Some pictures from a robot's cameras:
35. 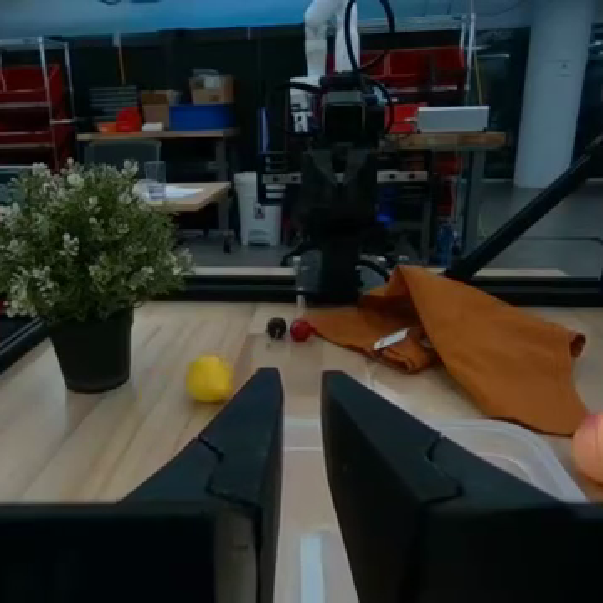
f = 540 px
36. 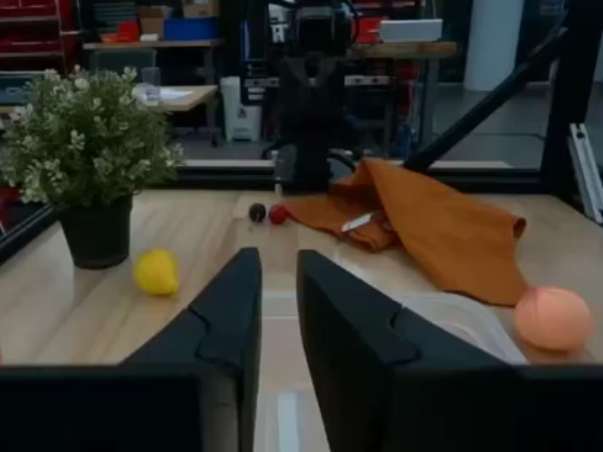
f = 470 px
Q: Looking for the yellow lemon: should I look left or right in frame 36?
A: Left.
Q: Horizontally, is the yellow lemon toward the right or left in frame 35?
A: Left.
